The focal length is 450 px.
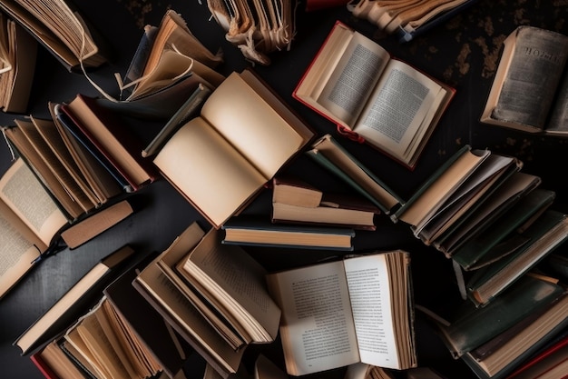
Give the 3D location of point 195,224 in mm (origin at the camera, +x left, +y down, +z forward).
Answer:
(249, 97, 1258)

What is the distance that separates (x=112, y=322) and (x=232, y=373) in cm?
35

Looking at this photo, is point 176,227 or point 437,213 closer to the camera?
point 437,213

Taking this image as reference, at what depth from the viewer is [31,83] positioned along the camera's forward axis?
51.8 inches

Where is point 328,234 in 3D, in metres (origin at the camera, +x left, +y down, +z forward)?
(-0.11, 0.11, 1.13)

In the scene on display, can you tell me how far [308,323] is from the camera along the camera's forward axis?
1219 millimetres

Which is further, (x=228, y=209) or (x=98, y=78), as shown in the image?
(x=98, y=78)

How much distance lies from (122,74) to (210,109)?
0.35 metres

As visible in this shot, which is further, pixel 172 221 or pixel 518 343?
pixel 172 221

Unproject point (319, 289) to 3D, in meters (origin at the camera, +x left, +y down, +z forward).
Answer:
(-0.10, 0.28, 1.23)

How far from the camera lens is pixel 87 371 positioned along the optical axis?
3.81 ft

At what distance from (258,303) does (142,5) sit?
905 mm

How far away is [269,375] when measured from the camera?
1190 mm

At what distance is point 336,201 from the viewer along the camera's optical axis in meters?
1.13

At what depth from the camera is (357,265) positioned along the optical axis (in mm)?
1203

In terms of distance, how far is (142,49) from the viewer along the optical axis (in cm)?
113

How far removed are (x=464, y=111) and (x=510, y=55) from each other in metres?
0.18

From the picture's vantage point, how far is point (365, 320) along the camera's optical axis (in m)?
1.20

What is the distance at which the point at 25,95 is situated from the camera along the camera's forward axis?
4.28 feet

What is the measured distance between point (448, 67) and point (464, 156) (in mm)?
313

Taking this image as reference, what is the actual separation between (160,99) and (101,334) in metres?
0.61
